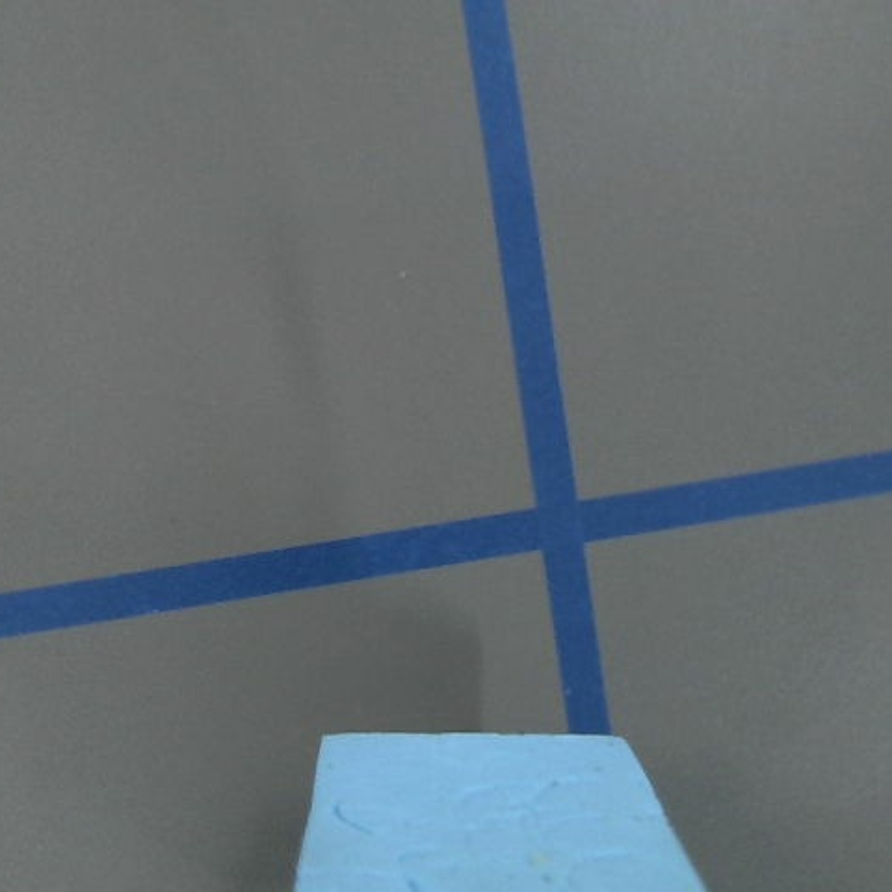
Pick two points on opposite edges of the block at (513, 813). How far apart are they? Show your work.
Actual size ≈ 5.6 cm
Opposite edges: (311, 813), (662, 813)
Size in the image = 662 - 311 = 351 px
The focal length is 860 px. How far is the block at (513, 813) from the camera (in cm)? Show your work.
Distance from the camera = focal length · actual size / size in the image = 860 · 5.6 / 351 = 13.7 cm
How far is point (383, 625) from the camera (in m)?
0.202
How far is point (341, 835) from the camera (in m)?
0.131
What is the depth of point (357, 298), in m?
0.200
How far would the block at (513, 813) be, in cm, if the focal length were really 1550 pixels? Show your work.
Distance from the camera = focal length · actual size / size in the image = 1550 · 5.6 / 351 = 24.7 cm
